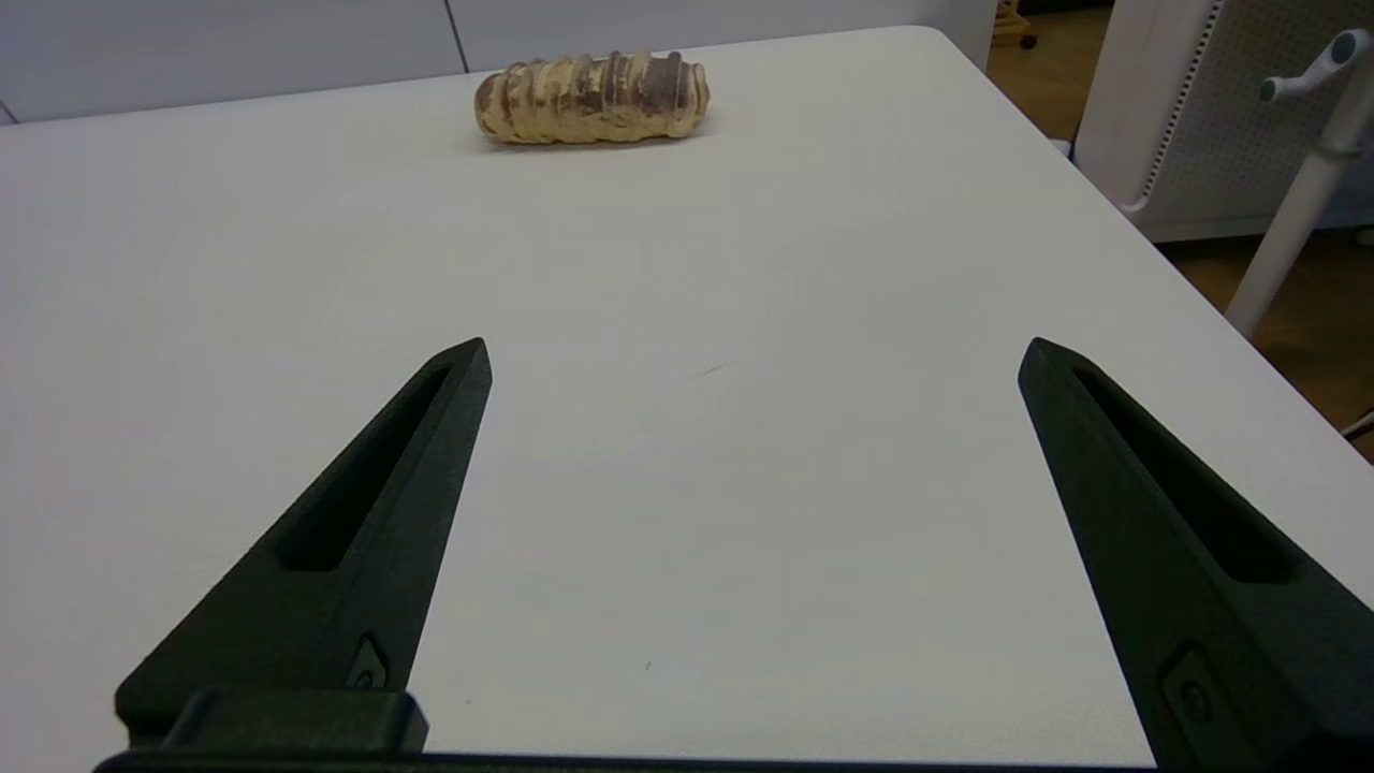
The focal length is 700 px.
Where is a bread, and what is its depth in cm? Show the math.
Position in the image: (623, 98)
Edge pixels: (474, 99), (708, 95)
Size in the image = √((708 − 474)² + (99 − 95)²) = 234 px
Physical size ≈ 15.7 cm
Distance from the camera = focal length × physical size / size in the image = 700 × 15.7 / 234 = 47.0 cm
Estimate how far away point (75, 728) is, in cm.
20.2
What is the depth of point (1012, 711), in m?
0.181
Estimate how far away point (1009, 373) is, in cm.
27.3
